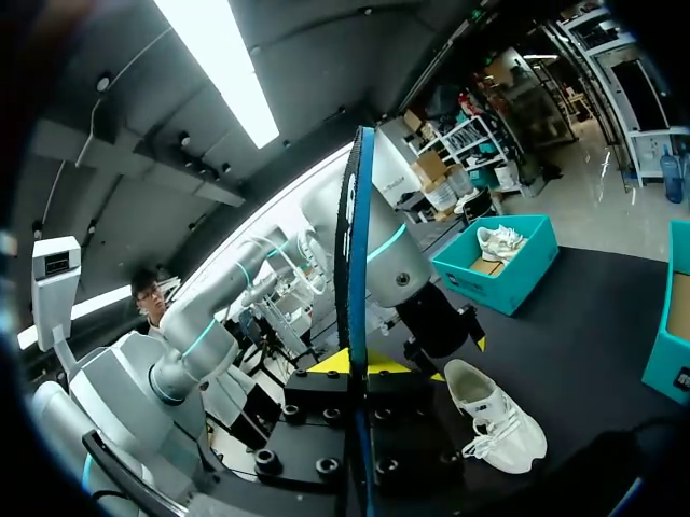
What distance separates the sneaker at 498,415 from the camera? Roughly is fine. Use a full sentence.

The sneaker at 498,415 has a depth from the camera of 0.26 m.

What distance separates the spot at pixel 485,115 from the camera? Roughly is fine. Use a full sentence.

The spot at pixel 485,115 has a depth from the camera of 2.34 m.

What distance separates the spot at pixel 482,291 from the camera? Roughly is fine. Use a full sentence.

The spot at pixel 482,291 has a depth from the camera of 0.58 m.

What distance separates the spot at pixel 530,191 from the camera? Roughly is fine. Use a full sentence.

The spot at pixel 530,191 has a depth from the camera of 2.38 m.

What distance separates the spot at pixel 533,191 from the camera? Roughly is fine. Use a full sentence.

The spot at pixel 533,191 has a depth from the camera of 2.37 m.

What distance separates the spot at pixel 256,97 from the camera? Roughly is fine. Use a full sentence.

The spot at pixel 256,97 has a depth from the camera of 1.28 m.

